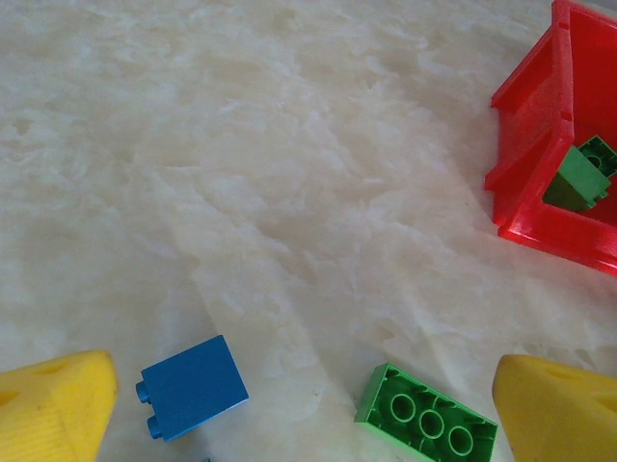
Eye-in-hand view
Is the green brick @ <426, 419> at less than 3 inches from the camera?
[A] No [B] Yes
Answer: A
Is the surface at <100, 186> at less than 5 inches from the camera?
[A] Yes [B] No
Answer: B
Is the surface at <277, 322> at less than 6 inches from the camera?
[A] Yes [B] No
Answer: B
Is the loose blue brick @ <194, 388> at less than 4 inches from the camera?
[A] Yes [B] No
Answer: B
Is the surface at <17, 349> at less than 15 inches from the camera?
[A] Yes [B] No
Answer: A
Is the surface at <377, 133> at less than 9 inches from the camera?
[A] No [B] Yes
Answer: A
